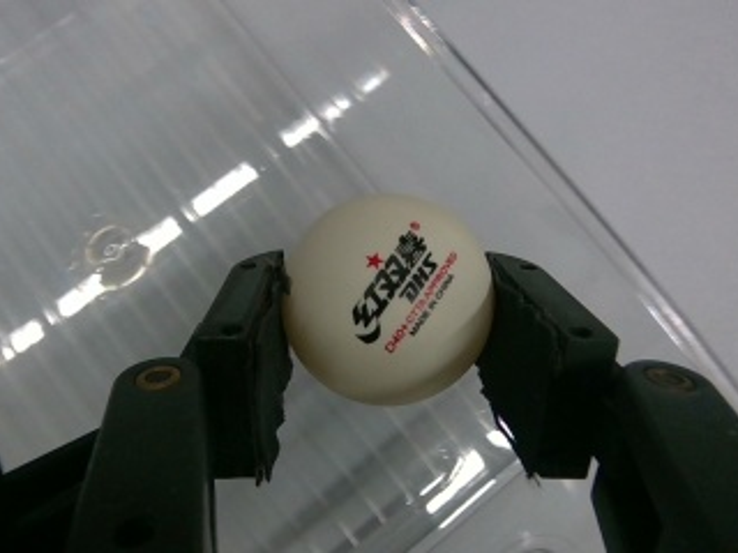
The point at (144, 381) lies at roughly 2.7 inches from the camera.
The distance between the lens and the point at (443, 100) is 6.6 inches.
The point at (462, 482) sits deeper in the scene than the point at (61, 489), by 3.5 inches.
